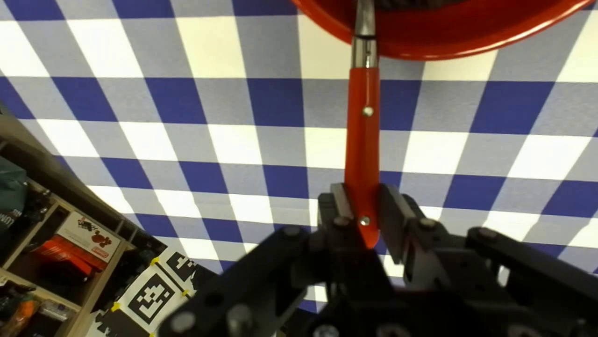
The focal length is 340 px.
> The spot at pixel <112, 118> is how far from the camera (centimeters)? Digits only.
29.8
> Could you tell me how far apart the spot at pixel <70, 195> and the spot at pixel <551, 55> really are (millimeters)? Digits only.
2026
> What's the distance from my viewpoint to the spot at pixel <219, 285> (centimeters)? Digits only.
9.5
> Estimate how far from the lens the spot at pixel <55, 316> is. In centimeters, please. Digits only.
156.0
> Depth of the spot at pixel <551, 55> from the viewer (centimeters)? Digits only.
20.7
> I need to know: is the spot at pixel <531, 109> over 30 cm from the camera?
No
